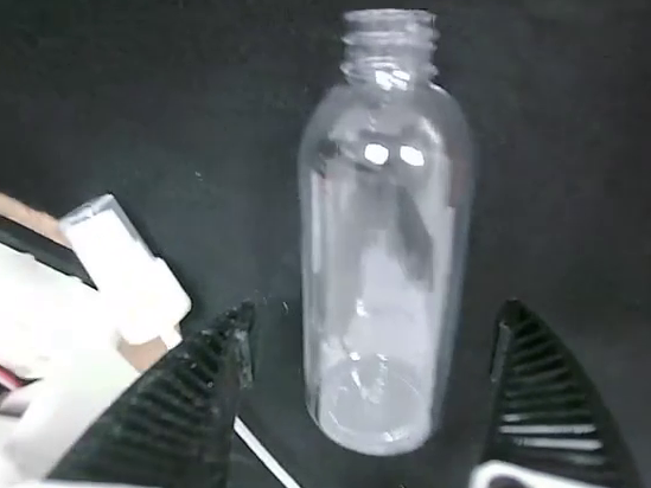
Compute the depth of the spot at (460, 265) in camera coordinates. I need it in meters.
Roughly 0.165 m.
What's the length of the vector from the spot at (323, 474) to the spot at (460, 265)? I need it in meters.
It's about 0.100 m.
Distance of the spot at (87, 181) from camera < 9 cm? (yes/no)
no
